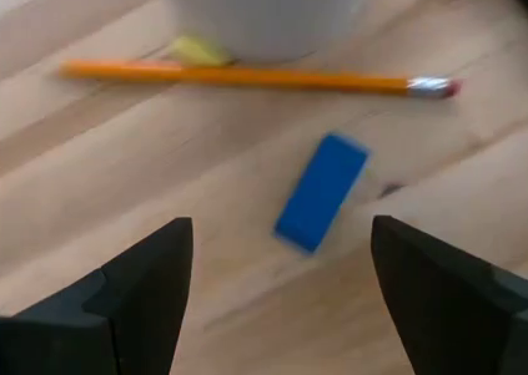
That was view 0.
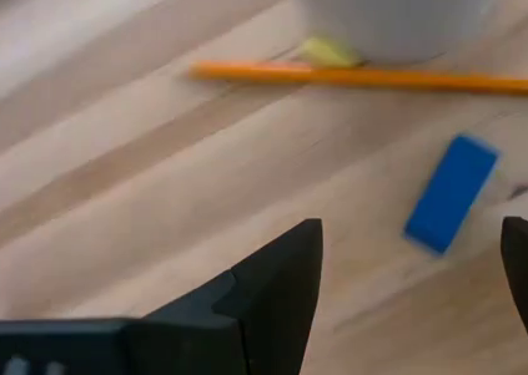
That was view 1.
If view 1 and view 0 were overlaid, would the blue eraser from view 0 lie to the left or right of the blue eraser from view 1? Left
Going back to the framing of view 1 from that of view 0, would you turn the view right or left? Left
